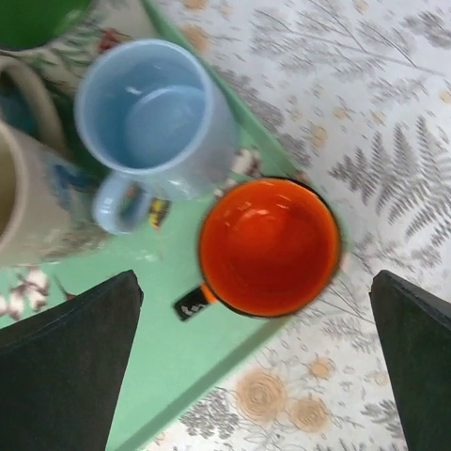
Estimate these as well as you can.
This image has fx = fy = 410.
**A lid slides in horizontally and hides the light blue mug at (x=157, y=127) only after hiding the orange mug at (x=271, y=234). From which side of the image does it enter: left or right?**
right

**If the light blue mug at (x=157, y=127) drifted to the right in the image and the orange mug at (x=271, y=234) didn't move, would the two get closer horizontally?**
yes

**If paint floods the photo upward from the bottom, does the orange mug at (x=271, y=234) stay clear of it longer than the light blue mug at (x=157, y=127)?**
no

